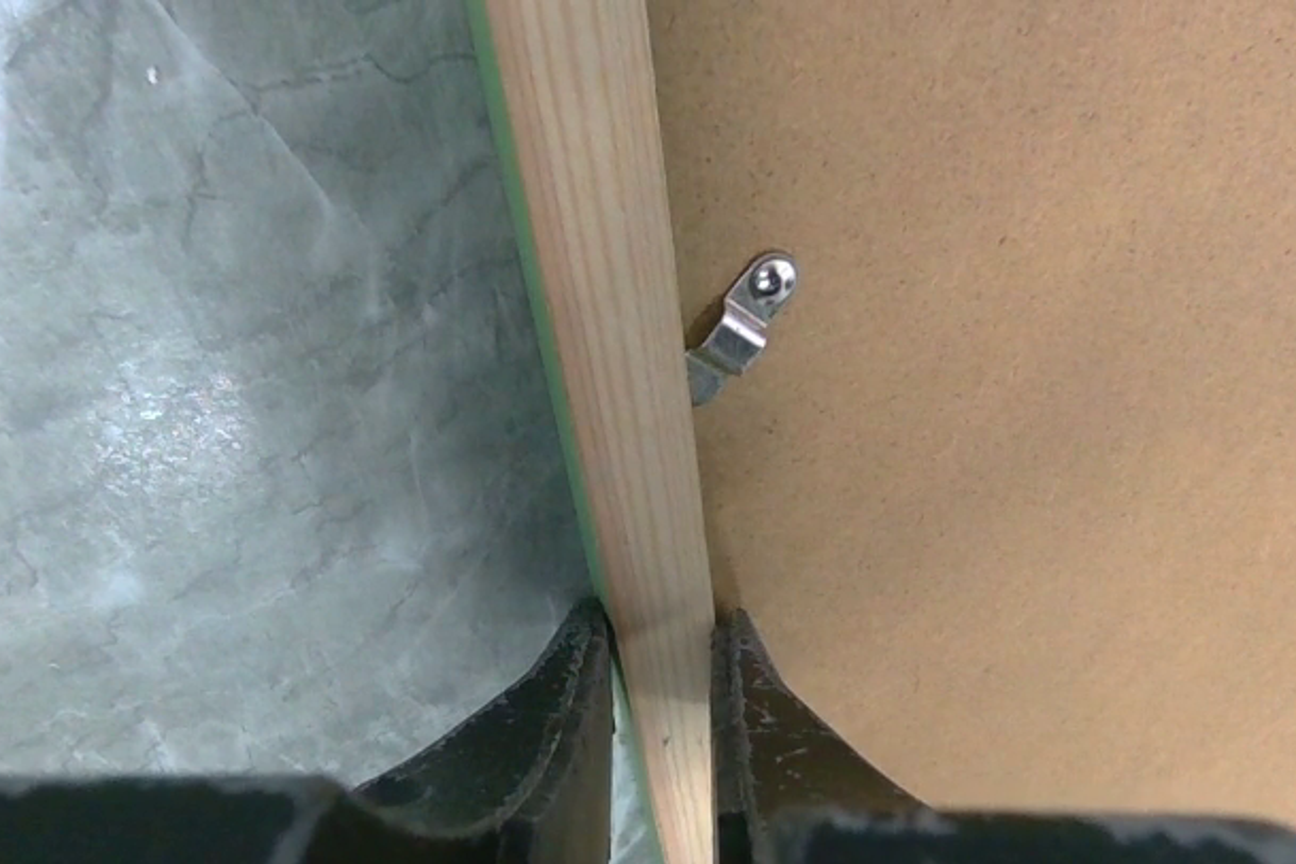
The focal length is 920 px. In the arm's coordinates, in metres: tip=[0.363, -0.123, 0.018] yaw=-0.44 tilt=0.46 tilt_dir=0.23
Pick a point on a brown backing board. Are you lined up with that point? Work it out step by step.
Brown backing board: pixel (1162, 467)
Going straight down, the gripper lands at: (674, 624)
Gap right in the picture ≈ 0.092 m
Gap up in the picture ≈ 0.013 m
Picture right, in the arm's axes = (cos(yaw), sin(yaw)) = (cos(-0.44), sin(-0.44)) = (0.905, -0.426)
Picture up, in the arm's axes = (-sin(yaw), cos(yaw)) = (0.426, 0.905)
Move = gap right * picture right + gap up * picture up = 0.092 * (0.905, -0.426) + 0.013 * (0.426, 0.905) = (0.089, -0.027) m
Goal = tip + move = (0.363, -0.123) + (0.089, -0.027) = (0.452, -0.150) m
Length of the move = sqrt(0.089^2 + (-0.027)^2) = 0.093 m
Lined up (within 0.02 m)? 0.093 >= 0.02, so no
